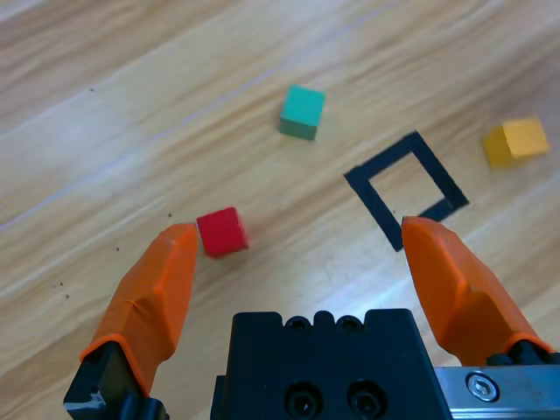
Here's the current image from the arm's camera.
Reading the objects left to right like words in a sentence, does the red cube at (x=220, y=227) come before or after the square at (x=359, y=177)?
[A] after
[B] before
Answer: [B] before
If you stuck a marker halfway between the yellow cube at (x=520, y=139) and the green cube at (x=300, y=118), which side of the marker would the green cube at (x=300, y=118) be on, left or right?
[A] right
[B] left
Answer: [B] left
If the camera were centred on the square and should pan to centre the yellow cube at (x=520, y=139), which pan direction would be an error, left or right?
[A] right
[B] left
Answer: [B] left
